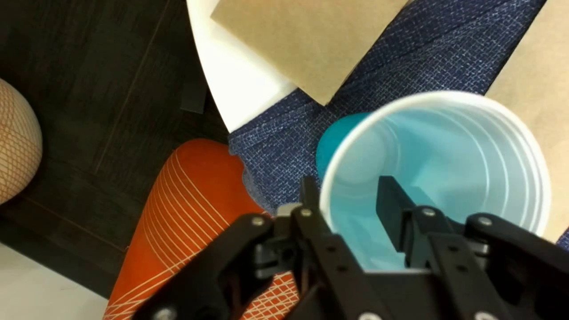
the spot at (113, 210) depth estimate: 1.098 m
front-most of the spot at (420, 21), the spot at (64, 265): the spot at (420, 21)
the spot at (77, 276) camera range: 1.140 m
the spot at (162, 171) / the spot at (77, 276) distance: 0.791 m
